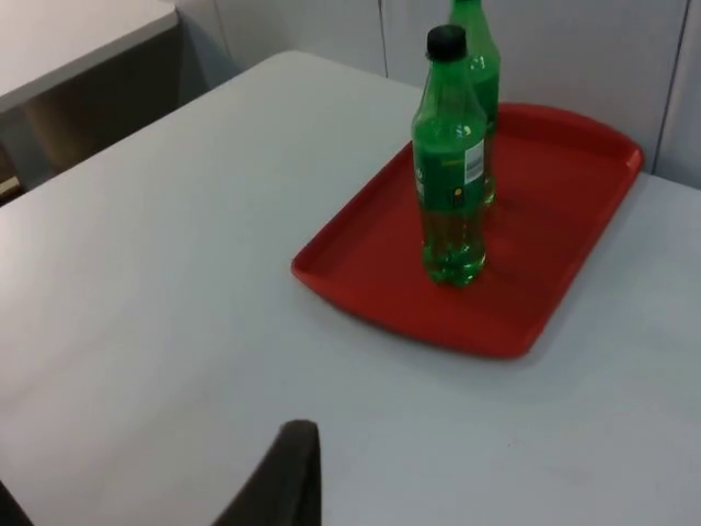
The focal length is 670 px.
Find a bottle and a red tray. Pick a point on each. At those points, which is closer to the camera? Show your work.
Bottle: pixel (449, 128), depth ≈ 53.6 cm
Red tray: pixel (565, 170), depth ≈ 75.8 cm
Compare the depths: 53.6 < 75.8
Closer to the camera: bottle
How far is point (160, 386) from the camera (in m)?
0.610
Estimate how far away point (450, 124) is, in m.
0.535
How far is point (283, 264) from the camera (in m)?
0.710
